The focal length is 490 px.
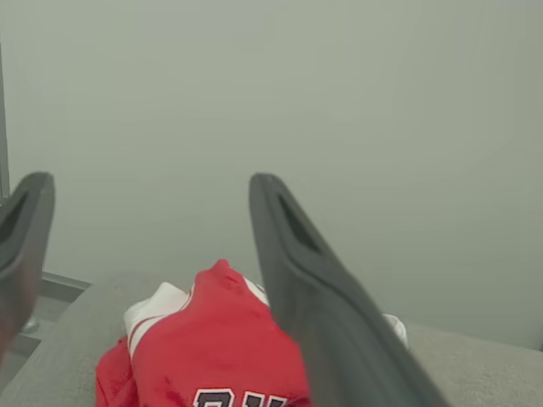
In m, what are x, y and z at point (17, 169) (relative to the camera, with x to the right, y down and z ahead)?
(-0.461, -0.061, 0.817)

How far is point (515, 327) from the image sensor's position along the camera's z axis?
894mm

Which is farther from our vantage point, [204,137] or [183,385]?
[204,137]

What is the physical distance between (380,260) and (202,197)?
0.985 feet

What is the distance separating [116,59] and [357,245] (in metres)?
0.49

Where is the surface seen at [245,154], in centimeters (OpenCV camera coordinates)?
(-4.2, -7.9, 78.8)

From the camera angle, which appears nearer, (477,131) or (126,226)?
(477,131)

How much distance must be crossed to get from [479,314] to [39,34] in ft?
2.74

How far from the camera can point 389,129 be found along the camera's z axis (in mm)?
761

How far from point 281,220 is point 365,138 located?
0.70 metres

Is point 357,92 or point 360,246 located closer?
point 357,92

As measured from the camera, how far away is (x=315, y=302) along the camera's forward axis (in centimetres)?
8.2

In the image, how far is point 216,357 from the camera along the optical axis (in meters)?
0.36

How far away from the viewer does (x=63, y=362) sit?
425 mm

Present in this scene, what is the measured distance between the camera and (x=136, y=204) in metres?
0.84

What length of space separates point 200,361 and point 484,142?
564 mm

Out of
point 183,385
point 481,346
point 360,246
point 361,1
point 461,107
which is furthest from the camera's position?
point 360,246

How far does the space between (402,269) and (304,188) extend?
0.20 m

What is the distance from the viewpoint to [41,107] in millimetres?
764

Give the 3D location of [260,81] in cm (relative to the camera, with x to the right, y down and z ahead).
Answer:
(-1.6, -18.3, 73.5)

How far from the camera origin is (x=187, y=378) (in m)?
0.35

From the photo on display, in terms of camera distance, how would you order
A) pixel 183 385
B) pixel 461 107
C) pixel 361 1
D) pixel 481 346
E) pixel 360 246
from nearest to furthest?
pixel 183 385, pixel 481 346, pixel 361 1, pixel 461 107, pixel 360 246

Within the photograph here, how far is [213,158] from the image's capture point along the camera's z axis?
31.25 inches
